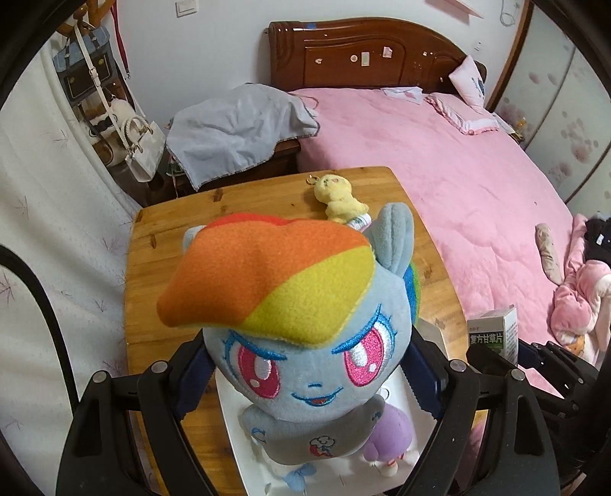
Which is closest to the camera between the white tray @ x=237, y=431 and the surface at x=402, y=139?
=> The closer one is the white tray @ x=237, y=431.
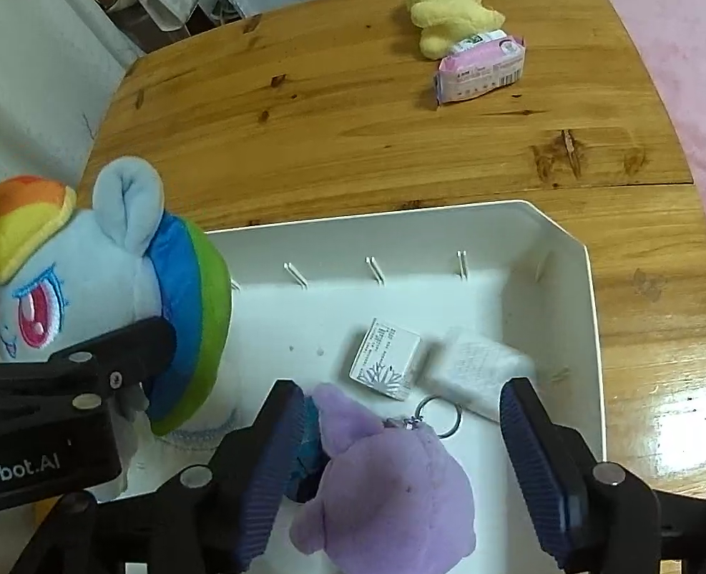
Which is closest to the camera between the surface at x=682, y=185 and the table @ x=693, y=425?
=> The closer one is the table @ x=693, y=425.
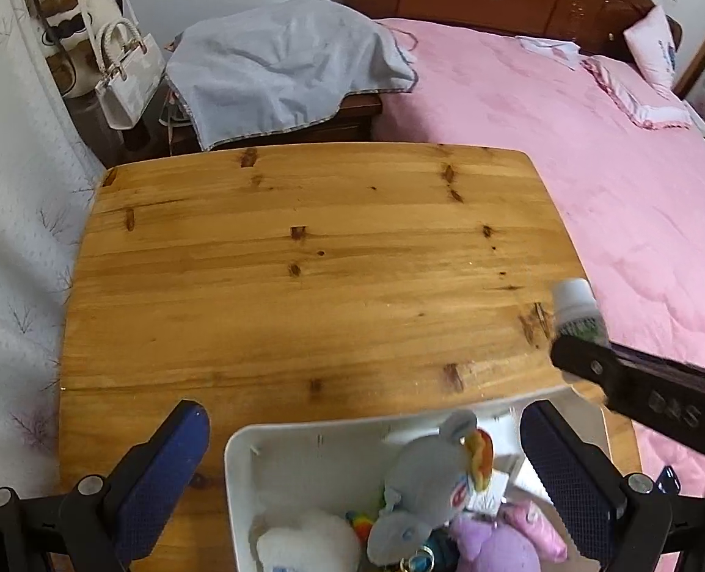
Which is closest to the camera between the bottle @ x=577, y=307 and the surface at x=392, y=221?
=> The closer one is the bottle @ x=577, y=307.
